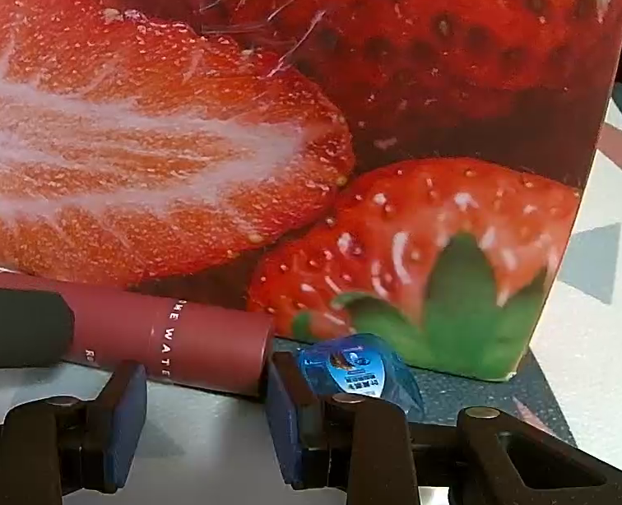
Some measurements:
Give me the range from the camera to pixel 342,181.
Answer: 6.0 in
Work out how far pixel 342,181 is from pixel 333,94.
Answer: 0.9 in
Say the depth of pixel 333,94.
Answer: 5.5 in
Which is the closer of the two, pixel 302,303 or pixel 386,161?
Answer: pixel 386,161
Would you say pixel 149,49 lies more than 9 in from where the camera is?
Answer: no
